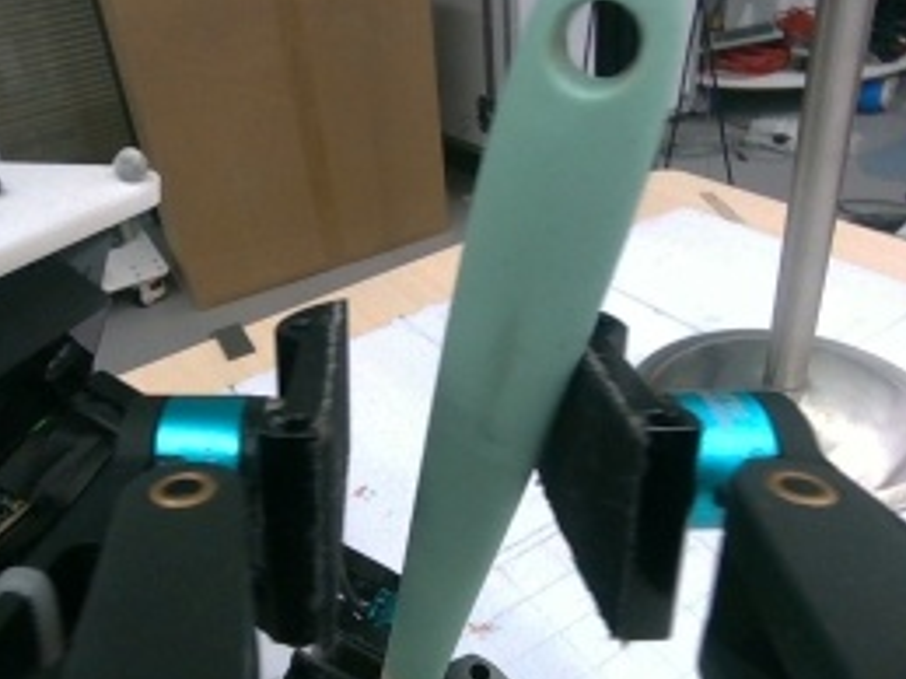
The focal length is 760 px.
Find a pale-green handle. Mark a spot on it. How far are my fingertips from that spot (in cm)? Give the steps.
Where the fingertips would meet: pixel (423, 379), depth ≈ 11.2 cm
Pale-green handle: pixel (578, 124), depth ≈ 7.2 cm
Forward = object depth - fingertip depth = 7.2 - 11.2 = -4.0 cm
Right of the fingertips ≈ 1.2 cm
Down from the fingertips ≈ -2.7 cm
Total distance = sqrt(forward^2 + right^2 + down^2) = sqrt((-4.0)^2 + 1.2^2 + (-2.7)^2) = 5.0 cm
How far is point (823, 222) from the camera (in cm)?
32.0
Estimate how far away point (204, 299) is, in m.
1.86
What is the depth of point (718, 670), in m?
0.07
